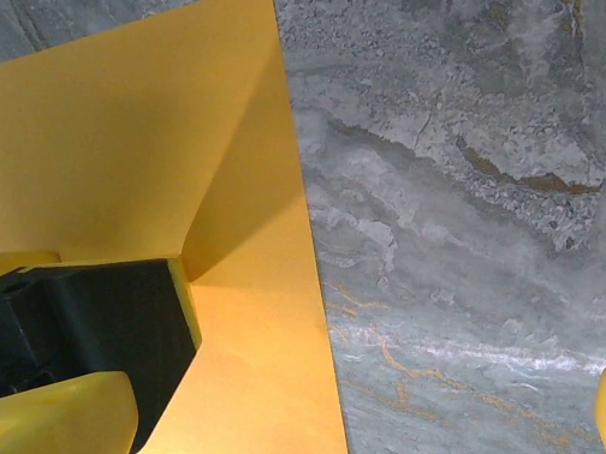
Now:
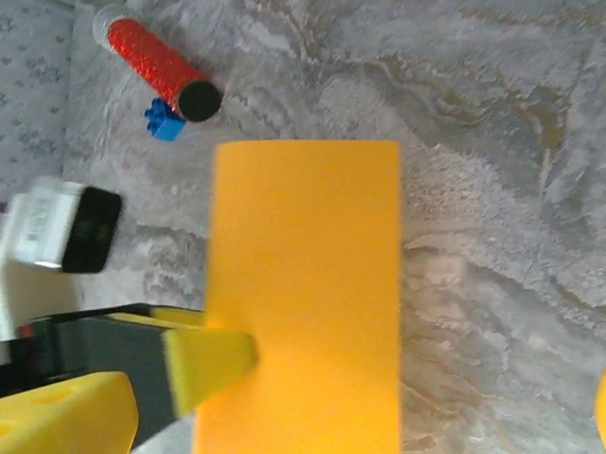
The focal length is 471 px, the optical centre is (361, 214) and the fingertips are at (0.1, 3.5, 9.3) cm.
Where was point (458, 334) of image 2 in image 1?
[321, 226]
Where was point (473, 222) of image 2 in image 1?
[334, 56]
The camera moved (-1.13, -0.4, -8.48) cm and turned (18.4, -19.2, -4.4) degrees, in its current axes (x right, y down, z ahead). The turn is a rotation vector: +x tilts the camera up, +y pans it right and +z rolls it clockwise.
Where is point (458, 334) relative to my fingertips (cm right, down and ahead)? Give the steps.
Match in image 1: (321, 226)
Lens distortion: small
Corrected for the turn = (321, 226) rotated by (-18.4, 19.2, 4.4) degrees = (478, 391)
Parallax in y = 391 - 334 = 57 px
Pixels from centre = 391 - 214 = 177 px
Depth = (focal length * move down - pixels from centre * move ahead) / parallax = (471 * (-0.4) - 177 * (-8.48)) / 57 = (-188.4 - (-1500.96)) / 57 = 1312.56 / 57 = 23.0 cm
Right of the camera = (x - centre x) * depth / focal length = (458 - 361) * 23.0 / 471 = 4.7 cm
Down from the camera = (y - centre y) * depth / focal length = (334 - 214) * 23.0 / 471 = 5.9 cm
Offset = (right, down, depth) - fingertips = (4.7, 5.9, 23.0) - (0.1, 3.5, 9.3) = (4.6, 2.4, 13.7) cm
Between the fingers? no
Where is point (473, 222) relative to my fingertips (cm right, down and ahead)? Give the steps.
Match in image 1: (334, 56)
Lens distortion: small
Corrected for the turn = (334, 56) rotated by (-18.4, 19.2, 4.4) degrees = (500, 216)
Parallax in x = 500 - 473 = 27 px
Pixels from centre = 500 - 361 = 139 px
Depth = (focal length * move right - pixels from centre * move ahead) / parallax = (471 * (-1.13) - 139 * (-8.48)) / 27 = (-532.23 - (-1178.72)) / 27 = 646.49 / 27 = 23.9 cm
Right of the camera = (x - centre x) * depth / focal length = (473 - 361) * 23.9 / 471 = 5.7 cm
Down from the camera = (y - centre y) * depth / focal length = (222 - 214) * 23.9 / 471 = 0.4 cm
Offset = (right, down, depth) - fingertips = (5.7, 0.4, 23.9) - (0.1, 3.5, 9.3) = (5.6, -3.1, 14.6) cm
Between the fingers? no
